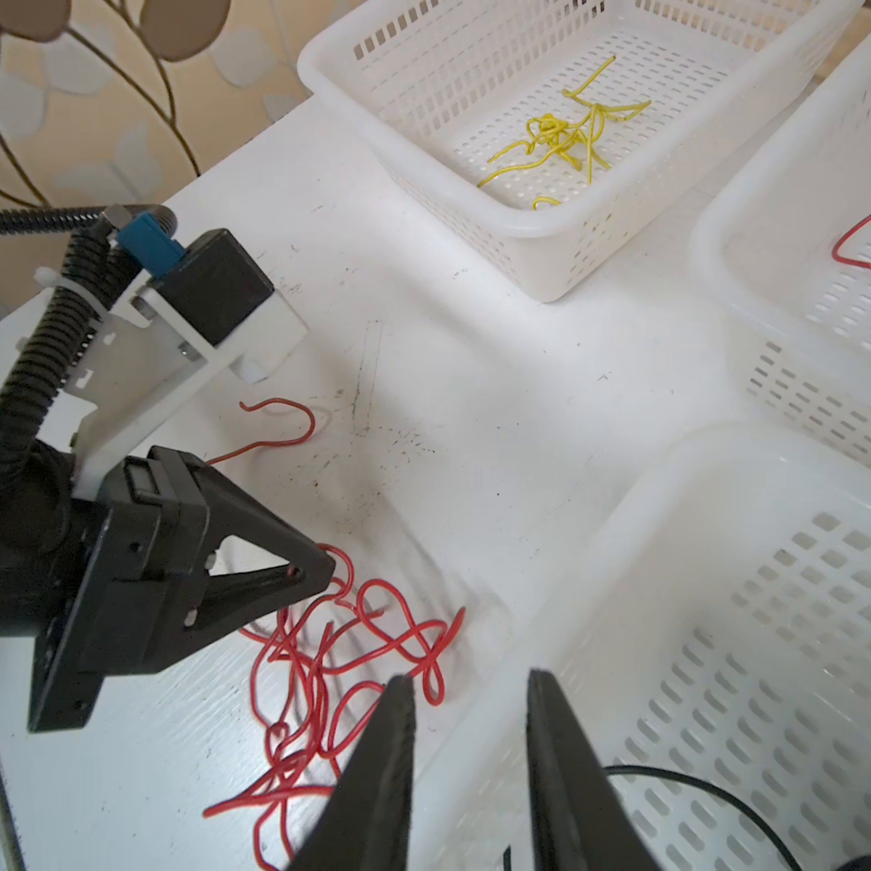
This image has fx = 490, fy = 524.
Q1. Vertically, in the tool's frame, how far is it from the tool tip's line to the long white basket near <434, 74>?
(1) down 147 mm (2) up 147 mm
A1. (2)

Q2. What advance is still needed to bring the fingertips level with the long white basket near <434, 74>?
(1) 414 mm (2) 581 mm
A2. (1)

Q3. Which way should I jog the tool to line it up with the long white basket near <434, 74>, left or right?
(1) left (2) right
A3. (1)

